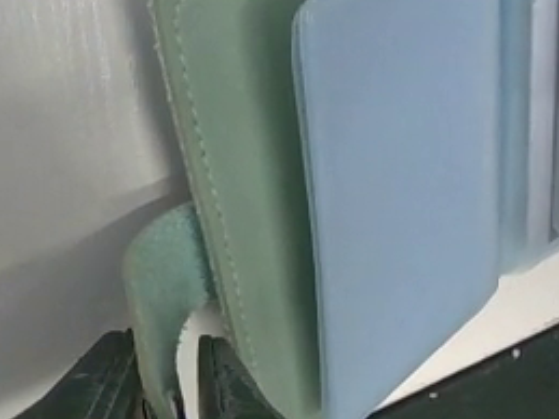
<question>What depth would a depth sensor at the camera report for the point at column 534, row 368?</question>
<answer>25.0 centimeters.</answer>
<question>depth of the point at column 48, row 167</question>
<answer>13.4 centimeters.</answer>
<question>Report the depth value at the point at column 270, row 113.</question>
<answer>13.9 centimeters.</answer>
